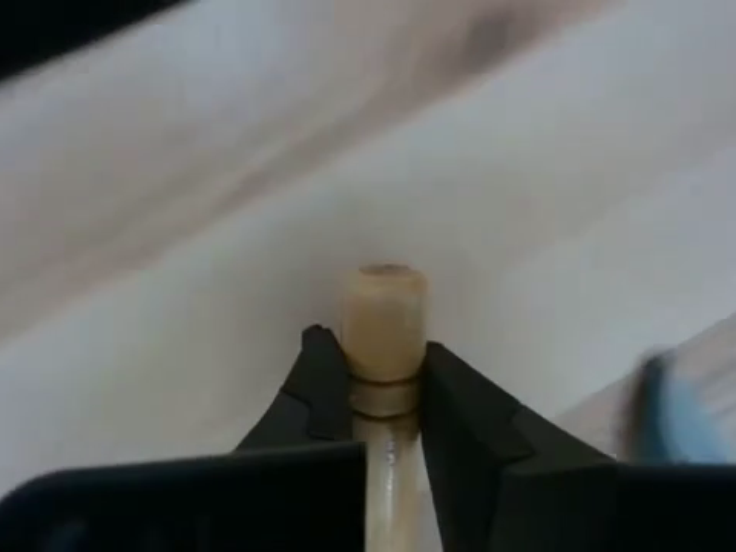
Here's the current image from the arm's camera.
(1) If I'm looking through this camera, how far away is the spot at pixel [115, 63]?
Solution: ~4.1 in
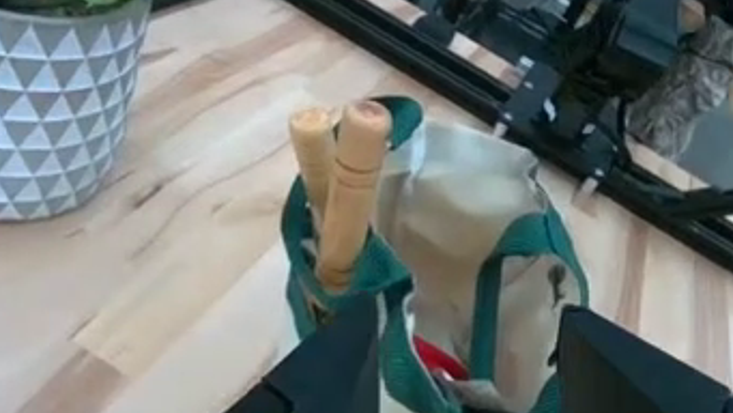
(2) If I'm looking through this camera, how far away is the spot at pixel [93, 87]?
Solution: ~14.3 in
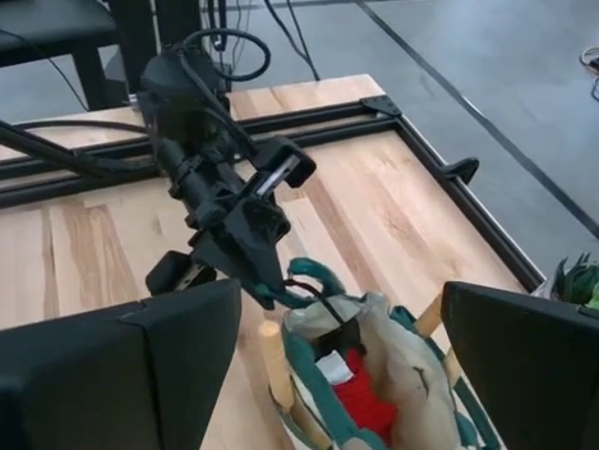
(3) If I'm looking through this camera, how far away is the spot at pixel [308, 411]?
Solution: ~11.8 in
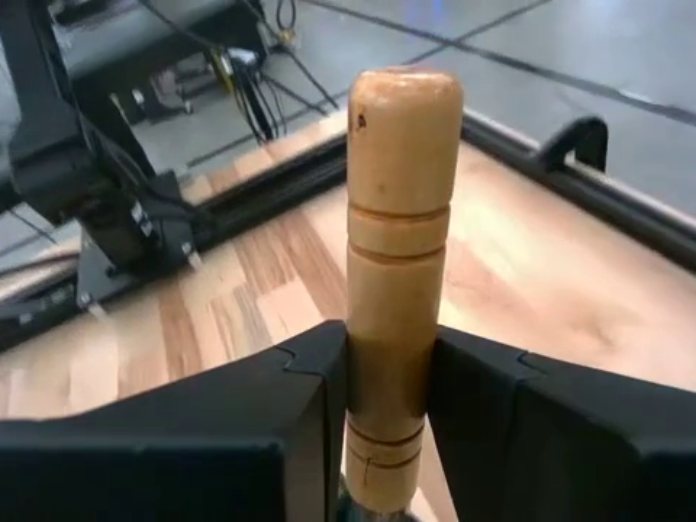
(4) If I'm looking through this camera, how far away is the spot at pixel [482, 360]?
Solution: ~2.9 in
